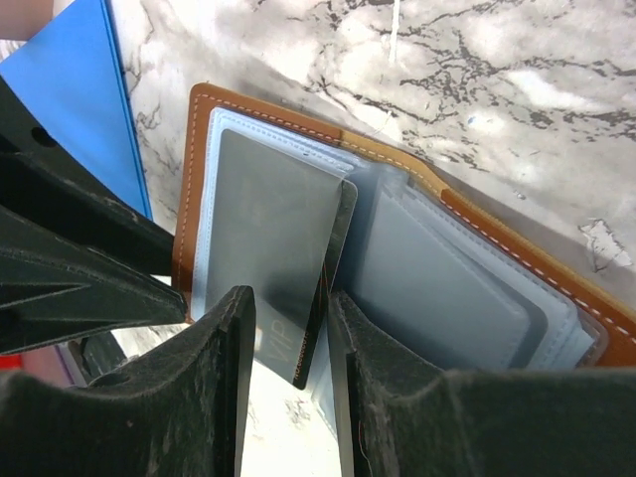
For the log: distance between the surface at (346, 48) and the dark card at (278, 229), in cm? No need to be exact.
6 centimeters or so.
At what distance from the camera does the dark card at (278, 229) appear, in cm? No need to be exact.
Roughly 14 centimeters.
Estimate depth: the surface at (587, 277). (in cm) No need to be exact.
The camera is 10 centimeters from the surface at (587, 277).
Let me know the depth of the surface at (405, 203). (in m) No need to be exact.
I'd say 0.12 meters.
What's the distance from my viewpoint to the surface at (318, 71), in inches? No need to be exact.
Somewhere near 6 inches.
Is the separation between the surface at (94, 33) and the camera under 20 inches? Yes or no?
Yes
